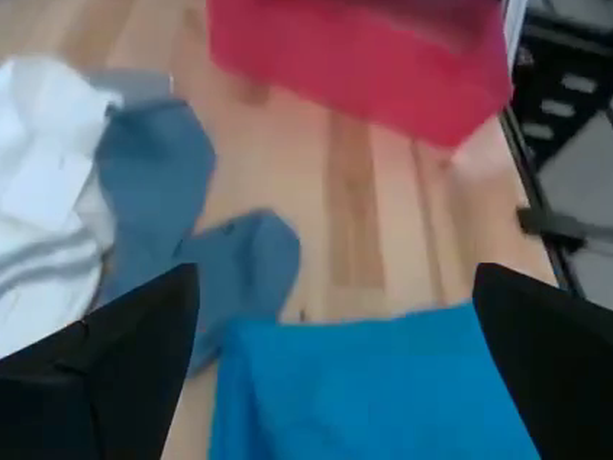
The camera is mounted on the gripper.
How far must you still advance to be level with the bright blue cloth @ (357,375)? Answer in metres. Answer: 0.120 metres or so.
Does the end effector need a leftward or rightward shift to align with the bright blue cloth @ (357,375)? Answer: For the bright blue cloth @ (357,375), it's right.
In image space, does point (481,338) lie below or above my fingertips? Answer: In the picture, point (481,338) is below the fingertips.
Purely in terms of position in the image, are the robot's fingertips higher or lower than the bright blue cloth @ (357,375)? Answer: The robot's fingertips are higher in the image.
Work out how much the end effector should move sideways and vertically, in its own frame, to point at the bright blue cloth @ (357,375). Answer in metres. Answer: Go 0.021 metres right and 0.126 metres down.
